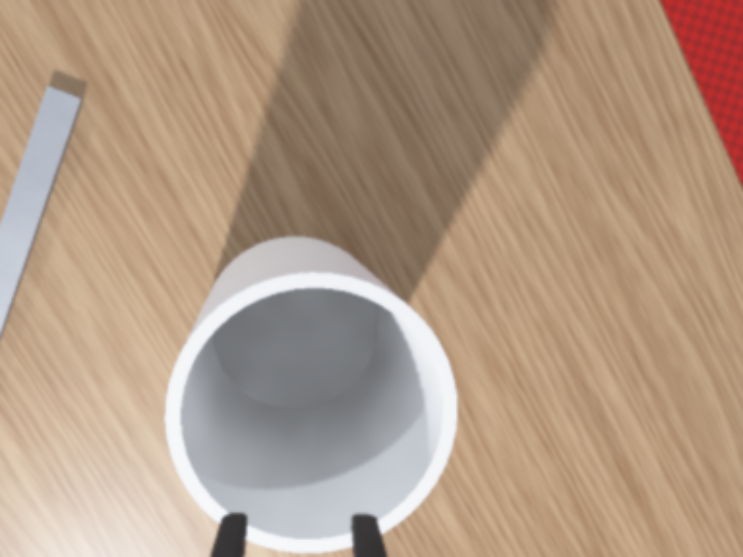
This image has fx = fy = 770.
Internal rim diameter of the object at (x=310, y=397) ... 73 millimetres
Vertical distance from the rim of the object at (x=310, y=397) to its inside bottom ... 105 millimetres
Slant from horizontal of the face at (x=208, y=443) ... 89 degrees
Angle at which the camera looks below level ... 77 degrees
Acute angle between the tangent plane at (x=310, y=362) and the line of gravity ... 90 degrees
